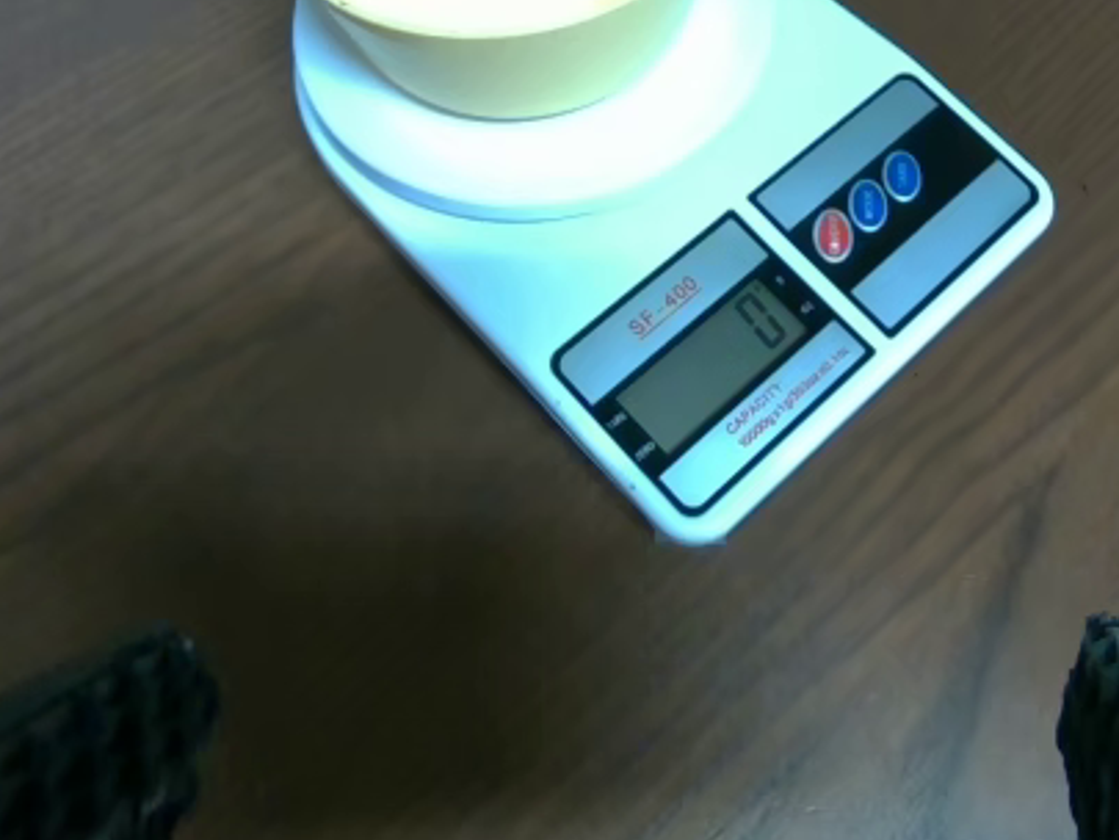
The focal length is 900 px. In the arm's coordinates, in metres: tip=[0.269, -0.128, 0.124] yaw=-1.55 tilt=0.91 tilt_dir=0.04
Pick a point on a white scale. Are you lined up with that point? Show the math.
White scale: at (708, 244)
Spot straight below the gripper: (654, 749)
Offset right in the picture ≈ 0.016 m
Offset up in the picture ≈ 0.126 m
Picture right, in the arm's axes = (cos(yaw), sin(yaw)) = (cos(-1.55), sin(-1.55)) = (0.021, -1.000)
Picture up, in the arm's axes = (-sin(yaw), cos(yaw)) = (1.000, 0.021)
Move = offset right · picture right + offset up · picture up = 0.016 · (0.021, -1.000) + 0.126 · (1.000, 0.021) = (0.126, -0.013) m
New position = tip + move = (0.269, -0.128) + (0.126, -0.013) = (0.395, -0.141) m
Length of the move = √(0.126² + (-0.013)²) = 0.127 m
Lined up (within 0.02 m)? 0.127 ≥ 0.02, so no
